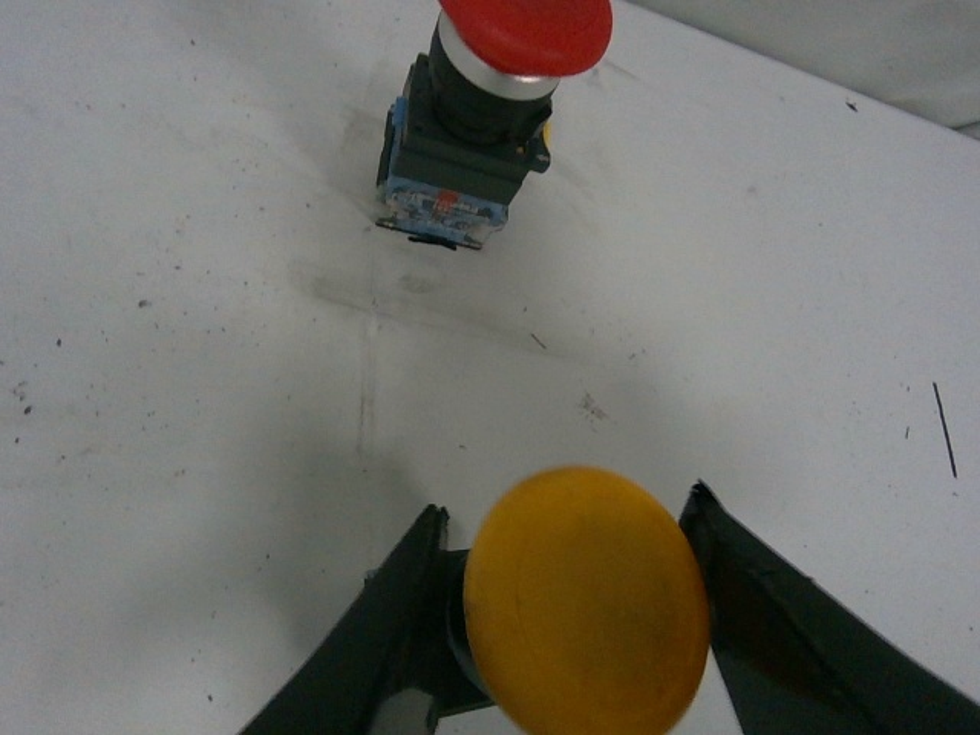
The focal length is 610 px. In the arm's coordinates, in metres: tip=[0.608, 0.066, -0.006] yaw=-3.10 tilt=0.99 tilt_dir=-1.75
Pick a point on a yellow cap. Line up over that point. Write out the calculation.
Yellow cap: at (587, 604)
Where the gripper would land: (539, 511)
Error right in the image ≈ -0.003 m
Error up in the image ≈ -0.016 m
Image right, in the arm's axes = (cos(yaw), sin(yaw)) = (cos(-3.10), sin(-3.10)) = (-0.999, -0.042)
Image up, in the arm's axes = (-sin(yaw), cos(yaw)) = (0.042, -0.999)
Move = error right · image right + error up · image up = -0.003 · (-0.999, -0.042) + (-0.016) · (0.042, -0.999) = (0.002, 0.016) m
Goal = tip + move = (0.608, 0.066) + (0.002, 0.016) = (0.610, 0.082) m
Distance to move = √(0.002² + 0.016²) = 0.016 m
Lined up already (within 0.02 m)? 0.016 < 0.02, so yes
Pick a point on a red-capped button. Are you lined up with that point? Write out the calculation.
Red-capped button: at (522, 37)
Where the gripper would land: (539, 511)
Error right in the image ≈ -0.010 m
Error up in the image ≈ 0.085 m
Image right, in the arm's axes = (cos(yaw), sin(yaw)) = (cos(-3.10), sin(-3.10)) = (-0.999, -0.042)
Image up, in the arm's axes = (-sin(yaw), cos(yaw)) = (0.042, -0.999)
Move = error right · image right + error up · image up = -0.010 · (-0.999, -0.042) + 0.085 · (0.042, -0.999) = (0.014, -0.084) m
Goal = tip + move = (0.608, 0.066) + (0.014, -0.084) = (0.622, -0.018) m
Distance to move = √(0.014² + (-0.084)²) = 0.085 m
Lined up (within 0.02 m)? 0.085 ≥ 0.02, so no
